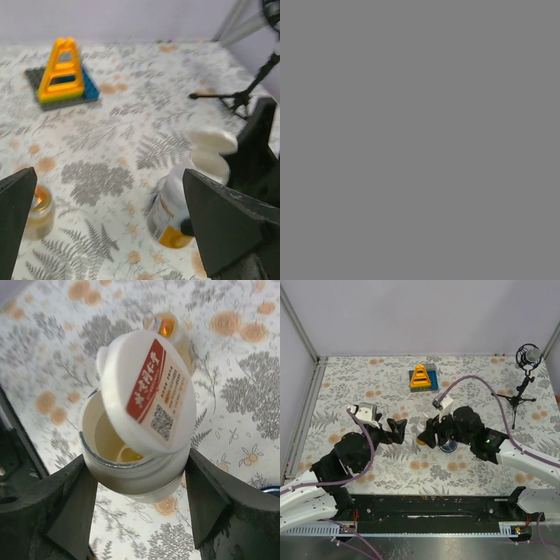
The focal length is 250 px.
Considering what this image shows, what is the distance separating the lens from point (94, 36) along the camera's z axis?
2.308 feet

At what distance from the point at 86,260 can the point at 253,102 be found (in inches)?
24.50

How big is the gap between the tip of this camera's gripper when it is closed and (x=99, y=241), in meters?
0.273

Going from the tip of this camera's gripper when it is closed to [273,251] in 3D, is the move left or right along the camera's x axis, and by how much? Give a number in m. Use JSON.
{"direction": "right", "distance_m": 0.055}

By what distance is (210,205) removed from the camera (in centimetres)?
11.3

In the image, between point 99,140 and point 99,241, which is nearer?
point 99,241

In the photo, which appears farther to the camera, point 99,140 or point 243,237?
point 99,140

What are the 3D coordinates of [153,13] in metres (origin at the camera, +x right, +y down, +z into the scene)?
(0.038, -0.368, 0.739)

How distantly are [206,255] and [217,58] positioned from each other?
0.827 m

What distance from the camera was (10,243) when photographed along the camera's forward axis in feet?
0.351

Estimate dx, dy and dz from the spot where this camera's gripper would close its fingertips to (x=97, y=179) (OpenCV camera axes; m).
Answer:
(-0.059, 0.050, 0.296)

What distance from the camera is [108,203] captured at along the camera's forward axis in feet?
1.386

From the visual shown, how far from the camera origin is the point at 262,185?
19.0 centimetres

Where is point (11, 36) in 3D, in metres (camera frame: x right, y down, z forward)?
(-0.316, -0.258, 0.587)

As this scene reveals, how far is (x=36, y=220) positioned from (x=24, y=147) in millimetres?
182

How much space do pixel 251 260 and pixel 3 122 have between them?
47.8 centimetres

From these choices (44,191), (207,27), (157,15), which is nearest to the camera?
(44,191)

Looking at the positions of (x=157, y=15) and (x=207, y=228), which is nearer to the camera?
(x=207, y=228)

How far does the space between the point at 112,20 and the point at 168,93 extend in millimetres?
260

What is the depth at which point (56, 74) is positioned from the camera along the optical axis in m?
0.465

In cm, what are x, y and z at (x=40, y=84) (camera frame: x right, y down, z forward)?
(-21.9, -12.1, 52.7)

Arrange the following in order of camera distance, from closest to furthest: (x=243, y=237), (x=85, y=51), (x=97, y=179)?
(x=243, y=237), (x=97, y=179), (x=85, y=51)

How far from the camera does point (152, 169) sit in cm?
49.6

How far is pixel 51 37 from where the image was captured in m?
0.643

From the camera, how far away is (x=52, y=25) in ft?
2.027

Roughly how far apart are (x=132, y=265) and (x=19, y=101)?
1.236 feet

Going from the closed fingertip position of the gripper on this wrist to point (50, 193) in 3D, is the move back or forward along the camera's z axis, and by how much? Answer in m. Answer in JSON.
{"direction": "forward", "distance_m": 0.156}
